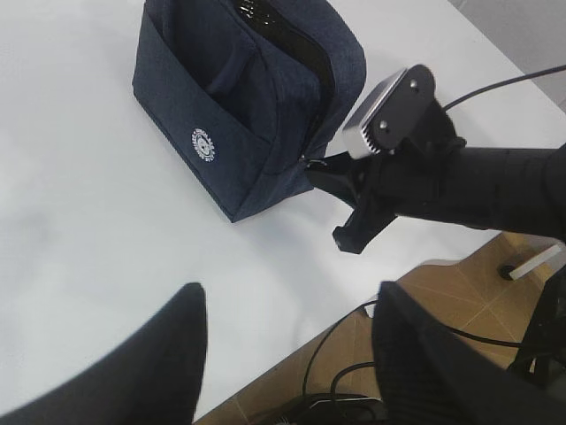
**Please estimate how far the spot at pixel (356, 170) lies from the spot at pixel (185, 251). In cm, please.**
~20.7 cm

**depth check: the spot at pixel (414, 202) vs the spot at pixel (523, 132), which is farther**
the spot at pixel (523, 132)

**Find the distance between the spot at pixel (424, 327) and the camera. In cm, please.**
~9.2 cm

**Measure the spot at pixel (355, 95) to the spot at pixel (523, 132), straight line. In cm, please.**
~44.3 cm

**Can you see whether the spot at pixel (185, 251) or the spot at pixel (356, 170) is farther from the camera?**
the spot at pixel (185, 251)

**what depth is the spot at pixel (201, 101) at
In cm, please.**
~40.7 cm

